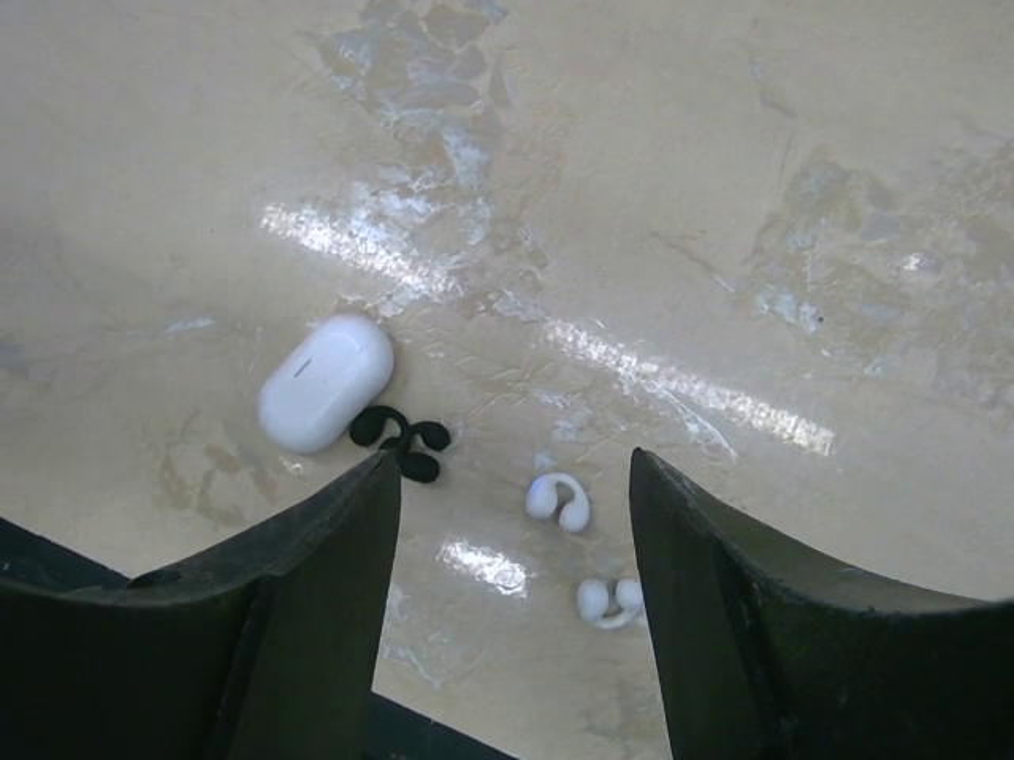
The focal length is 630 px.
- distance between the white pill-shaped charging case @ <339, 368> and the black earbud @ <420, 467>: 5.4 centimeters.
- the white pill-shaped charging case size along longest axis: 6.4 centimeters.
- the white pill-shaped charging case width estimate: 3.7 centimeters.
- the white pill-shaped charging case depth: 25.9 centimeters.
